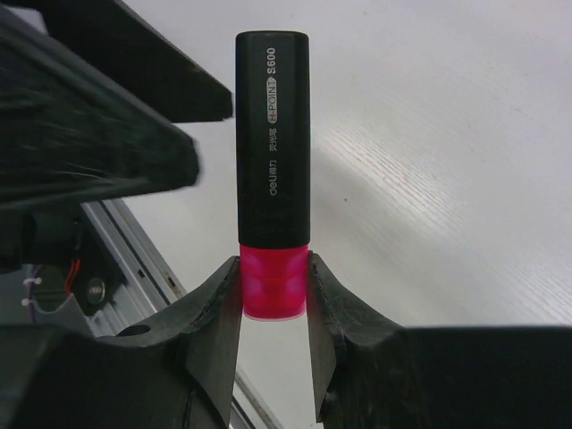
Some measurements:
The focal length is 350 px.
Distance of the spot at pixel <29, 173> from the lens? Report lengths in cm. 8.0 cm
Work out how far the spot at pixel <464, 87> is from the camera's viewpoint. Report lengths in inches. 10.8 in
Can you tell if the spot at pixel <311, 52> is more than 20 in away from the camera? No
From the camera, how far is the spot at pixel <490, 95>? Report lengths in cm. 26.5 cm
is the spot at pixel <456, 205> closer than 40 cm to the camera Yes
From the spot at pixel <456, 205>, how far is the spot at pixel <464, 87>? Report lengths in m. 0.094 m
